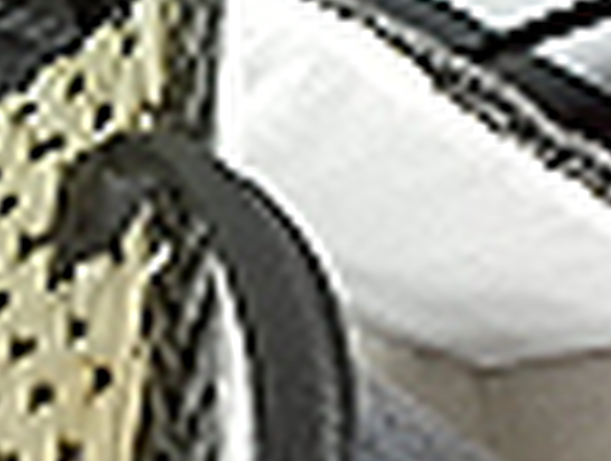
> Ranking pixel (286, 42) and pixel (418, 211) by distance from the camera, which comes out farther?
Pixel (418, 211) is the farther one.
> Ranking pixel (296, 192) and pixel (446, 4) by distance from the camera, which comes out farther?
Pixel (446, 4) is the farther one.
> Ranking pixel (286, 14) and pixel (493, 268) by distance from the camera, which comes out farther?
Pixel (493, 268) is the farther one.
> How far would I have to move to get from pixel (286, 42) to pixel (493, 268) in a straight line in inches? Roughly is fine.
They're about 7 inches apart.
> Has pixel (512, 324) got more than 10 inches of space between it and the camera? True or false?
true
